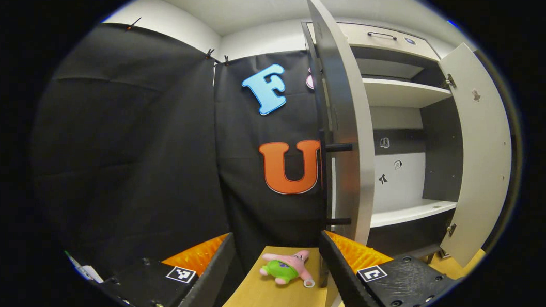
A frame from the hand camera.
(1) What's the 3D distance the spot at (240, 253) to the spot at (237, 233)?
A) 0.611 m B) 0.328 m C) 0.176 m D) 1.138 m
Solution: C) 0.176 m
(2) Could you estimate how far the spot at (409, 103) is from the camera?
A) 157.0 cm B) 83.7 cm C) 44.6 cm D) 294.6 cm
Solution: C) 44.6 cm
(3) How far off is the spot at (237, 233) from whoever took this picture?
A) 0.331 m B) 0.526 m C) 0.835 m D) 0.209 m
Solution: C) 0.835 m
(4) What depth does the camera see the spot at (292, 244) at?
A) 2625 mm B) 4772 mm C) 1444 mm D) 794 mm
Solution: D) 794 mm
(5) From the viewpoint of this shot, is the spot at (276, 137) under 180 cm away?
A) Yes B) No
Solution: A) Yes
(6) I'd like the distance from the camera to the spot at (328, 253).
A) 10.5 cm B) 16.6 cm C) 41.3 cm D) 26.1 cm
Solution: A) 10.5 cm
